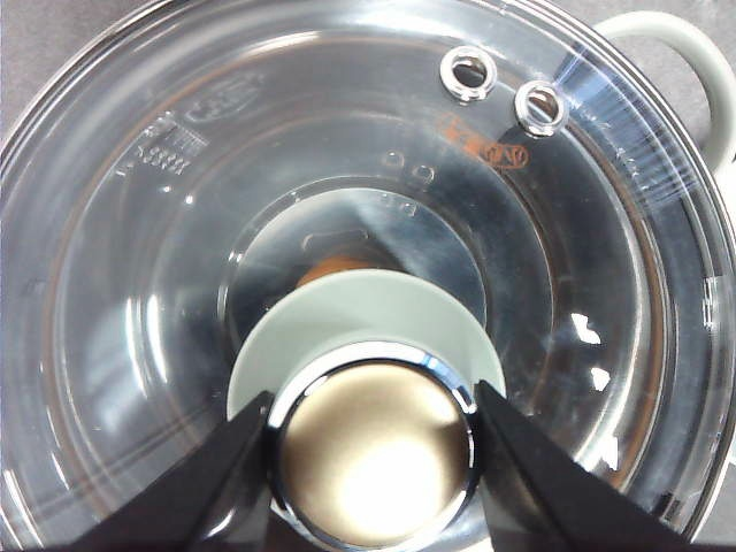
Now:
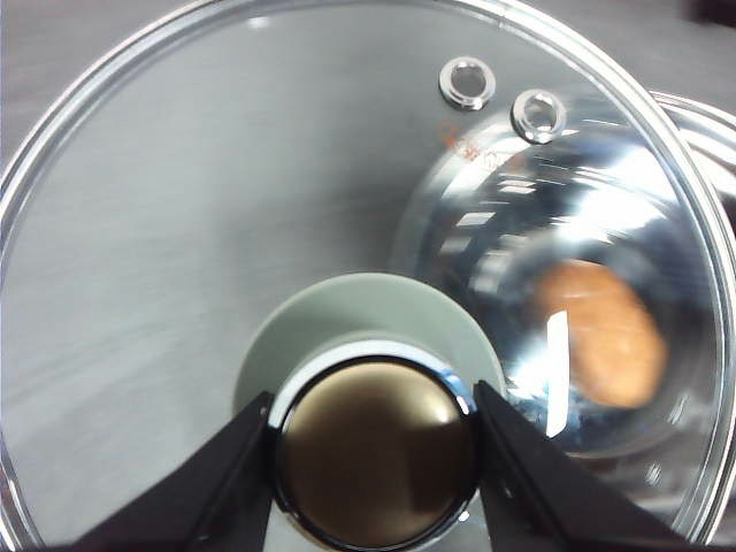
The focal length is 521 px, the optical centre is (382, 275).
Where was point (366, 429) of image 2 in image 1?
moved
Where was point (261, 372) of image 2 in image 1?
moved
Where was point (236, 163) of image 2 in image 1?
out of view
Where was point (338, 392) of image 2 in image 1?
moved
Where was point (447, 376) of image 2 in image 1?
moved
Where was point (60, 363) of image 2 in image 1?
out of view
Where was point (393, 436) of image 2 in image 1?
moved
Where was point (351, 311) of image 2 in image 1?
moved
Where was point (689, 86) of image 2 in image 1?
out of view
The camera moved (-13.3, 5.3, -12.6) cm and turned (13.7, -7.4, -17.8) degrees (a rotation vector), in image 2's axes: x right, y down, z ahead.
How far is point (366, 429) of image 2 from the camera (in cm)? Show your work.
Same point in image 1: it moved, so can't triangulate
Depth by eye ≈ 10.0 cm
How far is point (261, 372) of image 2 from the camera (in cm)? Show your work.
Same point in image 1: it moved, so can't triangulate
Depth by eye ≈ 12.7 cm
